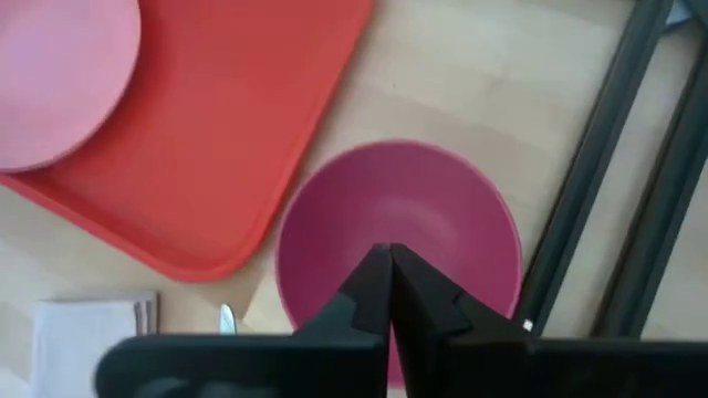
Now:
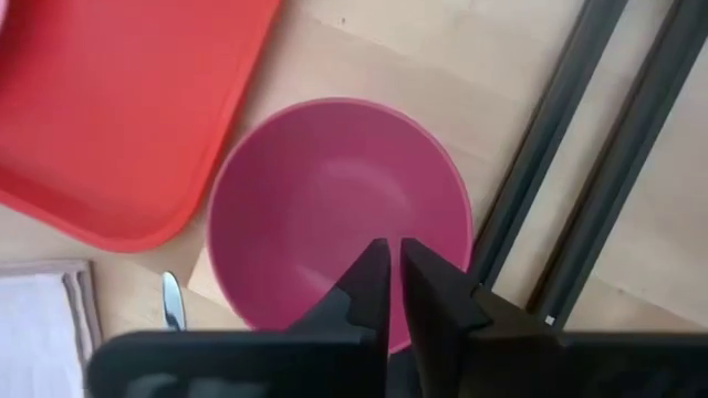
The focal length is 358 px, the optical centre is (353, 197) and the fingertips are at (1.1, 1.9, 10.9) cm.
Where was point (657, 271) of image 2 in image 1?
out of view
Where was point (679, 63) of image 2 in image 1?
out of view
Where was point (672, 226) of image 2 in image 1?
out of view
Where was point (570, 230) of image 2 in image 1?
[620, 272]
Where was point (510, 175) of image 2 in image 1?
[553, 217]
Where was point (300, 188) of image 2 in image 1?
[356, 224]
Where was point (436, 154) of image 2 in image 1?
[486, 190]
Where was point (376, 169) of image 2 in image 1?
[427, 208]
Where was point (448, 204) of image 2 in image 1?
[497, 242]
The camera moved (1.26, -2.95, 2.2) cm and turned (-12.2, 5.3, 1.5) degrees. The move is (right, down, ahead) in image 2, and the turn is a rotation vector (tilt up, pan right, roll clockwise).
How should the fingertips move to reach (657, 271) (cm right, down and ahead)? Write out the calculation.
In image 1: out of view, so can't triangulate
Estimated depth ≈ 23.7 cm
Right of the camera ≈ 20.5 cm
Down from the camera ≈ 5.0 cm
From the fingertips = (right, down, depth) - fingertips = (20.5, 5.0, 23.7) - (1.1, 1.9, 10.9) = (19.4, 3.1, 12.8) cm
Is that point where the fingertips would close? no
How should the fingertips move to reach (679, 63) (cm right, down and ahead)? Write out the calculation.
In image 1: out of view, so can't triangulate
Estimated depth ≈ 22.8 cm
Right of the camera ≈ 21.1 cm
Down from the camera ≈ -8.6 cm
From the fingertips = (right, down, depth) - fingertips = (21.1, -8.6, 22.8) - (1.1, 1.9, 10.9) = (20.0, -10.5, 11.9) cm
Is that point where the fingertips would close? no
